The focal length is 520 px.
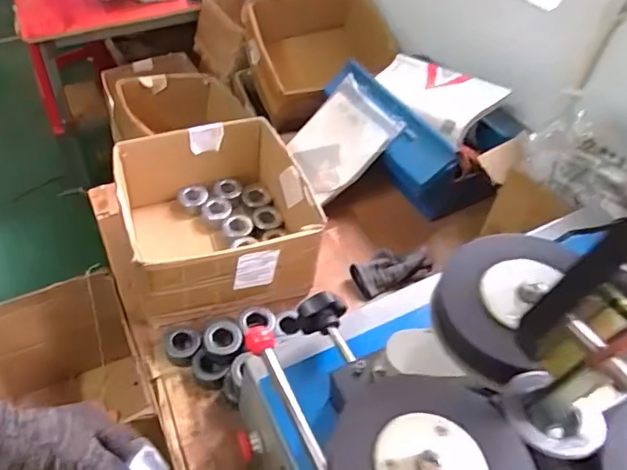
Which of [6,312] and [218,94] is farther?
[218,94]

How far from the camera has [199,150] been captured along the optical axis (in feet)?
3.329

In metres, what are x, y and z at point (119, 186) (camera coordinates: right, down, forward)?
(-0.346, -0.086, 0.870)

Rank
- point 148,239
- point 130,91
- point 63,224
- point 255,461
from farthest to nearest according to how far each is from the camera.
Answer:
point 63,224 → point 130,91 → point 148,239 → point 255,461

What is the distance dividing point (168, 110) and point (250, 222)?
59.2 cm

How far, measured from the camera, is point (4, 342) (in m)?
0.927

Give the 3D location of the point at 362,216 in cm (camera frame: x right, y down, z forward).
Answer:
(9.7, -4.1, 117.7)

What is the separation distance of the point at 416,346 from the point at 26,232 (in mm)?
1824

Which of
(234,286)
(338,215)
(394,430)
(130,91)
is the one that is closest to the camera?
(394,430)

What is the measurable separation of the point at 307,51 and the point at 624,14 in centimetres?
82.5

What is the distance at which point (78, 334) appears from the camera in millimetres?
996

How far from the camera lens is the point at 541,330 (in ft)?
1.236

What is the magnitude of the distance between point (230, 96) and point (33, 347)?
2.813ft

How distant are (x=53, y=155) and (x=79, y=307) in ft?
4.249

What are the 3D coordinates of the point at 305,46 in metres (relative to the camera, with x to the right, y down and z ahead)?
(-0.031, -0.551, 1.511)

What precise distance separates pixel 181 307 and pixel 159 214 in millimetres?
275

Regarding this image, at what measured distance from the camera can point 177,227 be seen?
1.048 m

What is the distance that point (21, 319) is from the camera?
0.907 metres

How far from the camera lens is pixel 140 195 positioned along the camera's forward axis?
1.044m

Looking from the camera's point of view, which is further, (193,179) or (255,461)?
(193,179)

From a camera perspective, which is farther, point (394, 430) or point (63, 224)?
point (63, 224)

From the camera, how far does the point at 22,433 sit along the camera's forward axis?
37.2 centimetres

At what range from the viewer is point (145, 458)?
427mm
